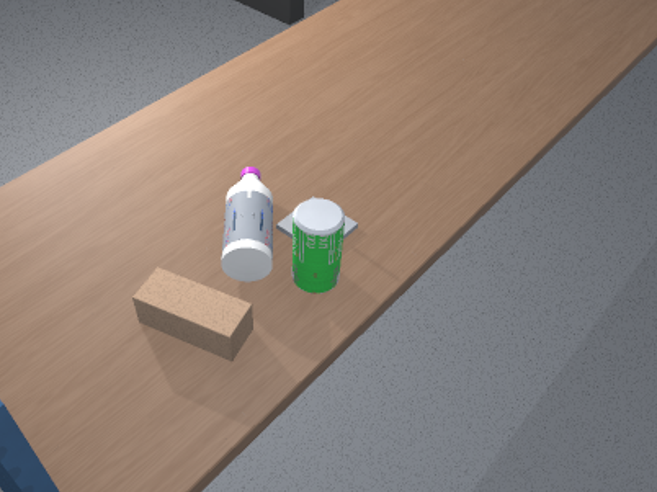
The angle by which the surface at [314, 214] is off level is 0°.
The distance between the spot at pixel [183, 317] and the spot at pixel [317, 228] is 7.8 inches.
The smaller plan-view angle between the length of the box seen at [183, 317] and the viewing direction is 70°.
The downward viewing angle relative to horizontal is 46°.
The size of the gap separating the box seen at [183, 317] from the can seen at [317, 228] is 3.5 inches.
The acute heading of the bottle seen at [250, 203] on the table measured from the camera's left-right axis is 87°.
